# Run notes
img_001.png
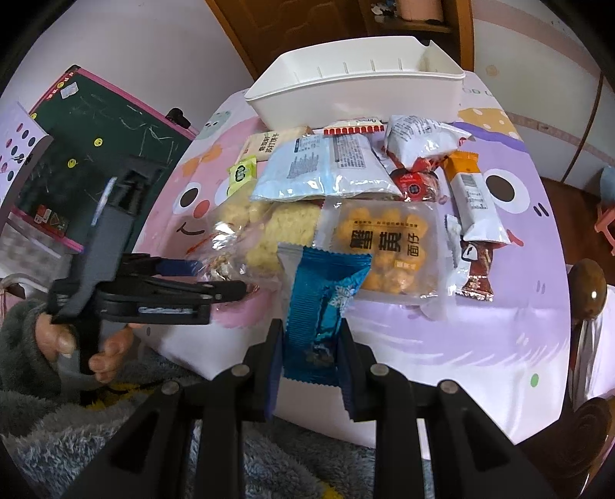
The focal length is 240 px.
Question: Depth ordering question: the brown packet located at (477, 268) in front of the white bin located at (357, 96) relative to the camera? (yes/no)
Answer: Yes

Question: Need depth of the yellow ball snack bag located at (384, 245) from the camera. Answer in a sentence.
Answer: In camera coordinates, the yellow ball snack bag located at (384, 245) has a depth of 0.165 m.

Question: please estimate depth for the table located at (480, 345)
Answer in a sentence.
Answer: Along the camera's viewing axis, the table located at (480, 345) is 0.149 m out.

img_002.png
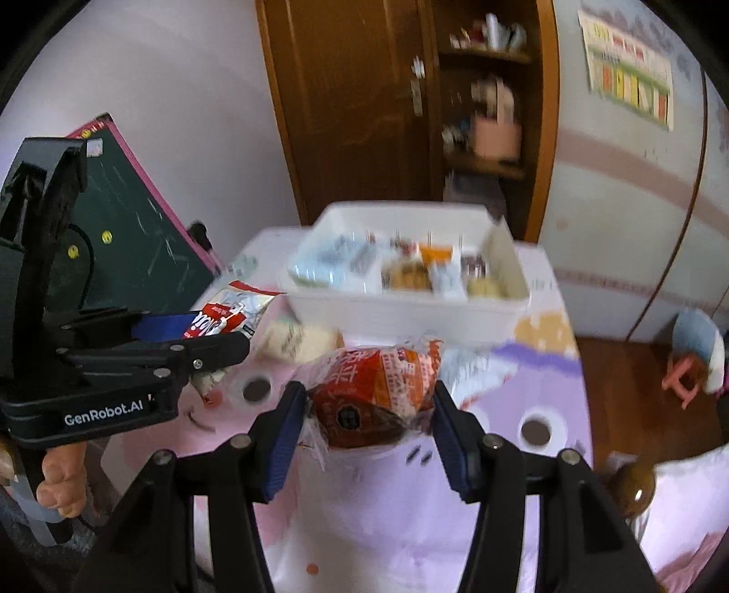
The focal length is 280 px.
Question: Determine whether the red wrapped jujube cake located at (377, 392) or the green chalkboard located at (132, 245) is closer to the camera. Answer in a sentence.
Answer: Comparing the red wrapped jujube cake located at (377, 392) and the green chalkboard located at (132, 245), the smaller distance from the camera belongs to the red wrapped jujube cake.

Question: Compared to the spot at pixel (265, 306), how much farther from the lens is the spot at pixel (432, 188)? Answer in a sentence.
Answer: The additional distance from the camera to the spot at pixel (432, 188), beyond the spot at pixel (265, 306), is 1.236 m.

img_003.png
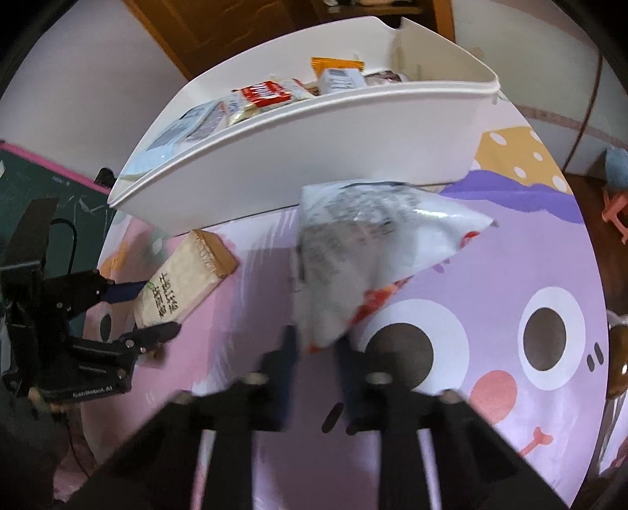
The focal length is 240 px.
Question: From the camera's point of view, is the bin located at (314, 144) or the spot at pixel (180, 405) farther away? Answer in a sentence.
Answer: Depth comparison of the spot at pixel (180, 405) and the bin located at (314, 144): the farther is the bin located at (314, 144).

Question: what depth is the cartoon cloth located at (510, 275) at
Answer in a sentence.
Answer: The estimated depth of the cartoon cloth located at (510, 275) from the camera is 0.113 m.

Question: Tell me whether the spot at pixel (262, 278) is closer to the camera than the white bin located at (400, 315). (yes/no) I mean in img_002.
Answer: No

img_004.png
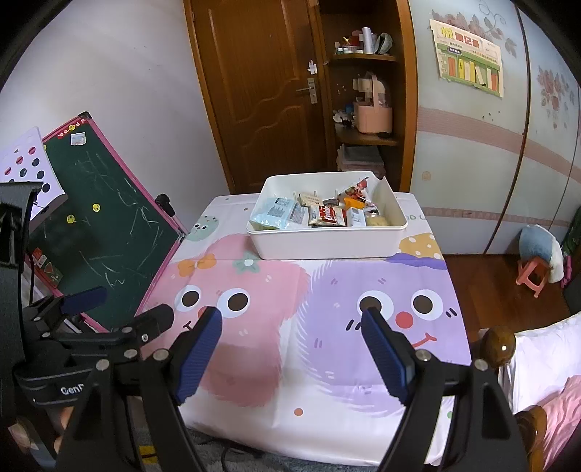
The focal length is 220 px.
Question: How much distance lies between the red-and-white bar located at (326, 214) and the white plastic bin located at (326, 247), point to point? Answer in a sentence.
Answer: A straight line from the red-and-white bar located at (326, 214) to the white plastic bin located at (326, 247) would be 0.076 m long.

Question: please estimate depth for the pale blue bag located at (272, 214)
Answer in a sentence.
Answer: Relative to the camera, the pale blue bag located at (272, 214) sits at a depth of 0.453 m.

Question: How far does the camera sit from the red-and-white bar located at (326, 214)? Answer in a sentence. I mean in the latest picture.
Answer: The red-and-white bar located at (326, 214) sits 0.456 m from the camera.

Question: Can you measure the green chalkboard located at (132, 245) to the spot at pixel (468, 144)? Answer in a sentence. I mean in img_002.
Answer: In the real scene, the green chalkboard located at (132, 245) and the spot at pixel (468, 144) are separated by 1.233 m, point to point.

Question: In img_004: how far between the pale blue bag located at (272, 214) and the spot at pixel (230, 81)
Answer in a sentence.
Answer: Measured in 3D, the distance from the pale blue bag located at (272, 214) to the spot at pixel (230, 81) is 1.414 m.

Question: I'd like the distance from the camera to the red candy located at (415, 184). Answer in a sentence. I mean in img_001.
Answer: As far as I can tell, the red candy located at (415, 184) is 0.190 m from the camera.

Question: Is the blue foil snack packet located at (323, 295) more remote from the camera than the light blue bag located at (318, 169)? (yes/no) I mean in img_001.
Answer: No

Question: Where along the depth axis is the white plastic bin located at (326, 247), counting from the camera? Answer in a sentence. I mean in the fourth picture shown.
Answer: The depth of the white plastic bin located at (326, 247) is 0.425 m.

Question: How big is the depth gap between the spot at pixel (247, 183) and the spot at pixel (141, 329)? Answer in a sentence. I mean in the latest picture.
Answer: Measured from the camera, the spot at pixel (247, 183) sits behind the spot at pixel (141, 329) by 1.710 m.

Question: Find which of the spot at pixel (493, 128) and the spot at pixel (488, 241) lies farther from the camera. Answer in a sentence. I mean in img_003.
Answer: Given the spot at pixel (493, 128) and the spot at pixel (488, 241), the farther one from the lens is the spot at pixel (493, 128).

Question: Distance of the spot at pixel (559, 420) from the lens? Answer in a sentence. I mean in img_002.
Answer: The range from the camera to the spot at pixel (559, 420) is 0.250 m.

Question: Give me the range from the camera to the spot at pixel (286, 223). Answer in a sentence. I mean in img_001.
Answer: Looking through the camera, the spot at pixel (286, 223) is about 0.222 m away.

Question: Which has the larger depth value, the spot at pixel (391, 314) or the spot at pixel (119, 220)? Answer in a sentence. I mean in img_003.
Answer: As for the spot at pixel (391, 314) and the spot at pixel (119, 220), the farther away is the spot at pixel (119, 220).

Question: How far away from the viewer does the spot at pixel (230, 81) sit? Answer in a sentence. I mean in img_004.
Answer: Measured from the camera, the spot at pixel (230, 81) is 1.202 m away.

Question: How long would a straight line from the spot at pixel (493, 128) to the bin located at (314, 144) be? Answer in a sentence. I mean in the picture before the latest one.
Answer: In the real scene, the spot at pixel (493, 128) and the bin located at (314, 144) are separated by 0.188 m, point to point.

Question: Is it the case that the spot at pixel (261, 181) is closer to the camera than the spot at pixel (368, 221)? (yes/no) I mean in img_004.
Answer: No

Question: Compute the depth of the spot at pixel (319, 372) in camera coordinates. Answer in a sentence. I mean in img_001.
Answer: The camera depth at the spot at pixel (319, 372) is 0.109 m.

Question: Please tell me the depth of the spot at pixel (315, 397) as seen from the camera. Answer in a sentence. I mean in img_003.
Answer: The distance from the camera to the spot at pixel (315, 397) is 0.128 m.

